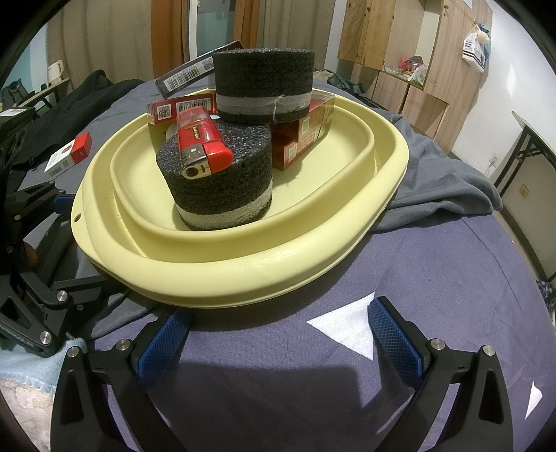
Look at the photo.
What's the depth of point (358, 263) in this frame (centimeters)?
12.1 centimeters

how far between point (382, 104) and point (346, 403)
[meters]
1.913 meters

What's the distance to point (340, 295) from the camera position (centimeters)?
10.9 centimeters

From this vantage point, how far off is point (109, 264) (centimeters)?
6.6 centimeters

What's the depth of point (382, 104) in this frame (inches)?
54.3 inches

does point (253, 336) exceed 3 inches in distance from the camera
Yep

